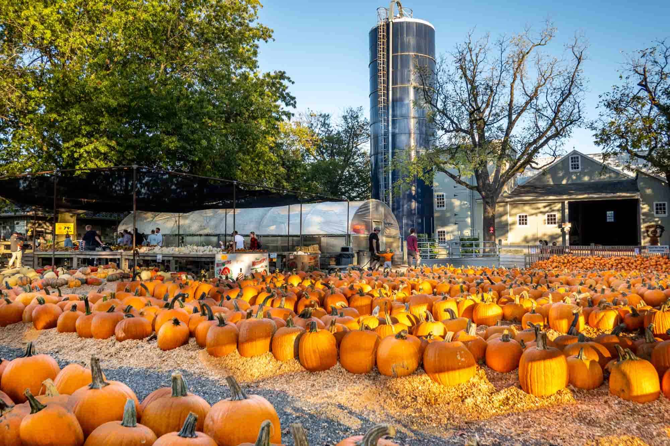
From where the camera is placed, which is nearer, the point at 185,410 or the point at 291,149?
the point at 185,410

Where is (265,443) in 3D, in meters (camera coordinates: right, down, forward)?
(-0.20, 0.65, 1.34)

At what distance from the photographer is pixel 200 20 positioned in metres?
20.4

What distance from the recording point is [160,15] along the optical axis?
18344 millimetres

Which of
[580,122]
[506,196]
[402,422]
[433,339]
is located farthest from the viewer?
[506,196]

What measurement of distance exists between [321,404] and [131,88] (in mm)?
16145

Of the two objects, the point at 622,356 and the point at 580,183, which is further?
the point at 580,183

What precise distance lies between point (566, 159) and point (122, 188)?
2849 centimetres

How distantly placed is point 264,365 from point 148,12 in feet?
60.7

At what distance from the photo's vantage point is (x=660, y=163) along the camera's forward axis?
22.4m

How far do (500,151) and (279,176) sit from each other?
12.1 metres

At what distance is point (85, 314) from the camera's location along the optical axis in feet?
15.8

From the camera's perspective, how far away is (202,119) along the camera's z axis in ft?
59.4

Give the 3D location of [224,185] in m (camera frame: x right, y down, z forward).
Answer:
(-3.67, -1.26, 15.22)

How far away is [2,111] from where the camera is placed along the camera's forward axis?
16.8 meters

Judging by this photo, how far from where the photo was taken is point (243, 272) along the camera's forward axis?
32.3 feet

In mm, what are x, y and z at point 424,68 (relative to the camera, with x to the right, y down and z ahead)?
(5448, -9409, 27719)

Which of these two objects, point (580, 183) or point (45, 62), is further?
point (580, 183)

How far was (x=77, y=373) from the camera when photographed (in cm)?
241

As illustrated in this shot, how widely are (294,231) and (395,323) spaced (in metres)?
16.0

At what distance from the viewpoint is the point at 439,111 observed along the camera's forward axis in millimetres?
26500

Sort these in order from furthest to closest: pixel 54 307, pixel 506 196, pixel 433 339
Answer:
pixel 506 196 > pixel 54 307 > pixel 433 339

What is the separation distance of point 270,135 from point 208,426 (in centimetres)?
1997
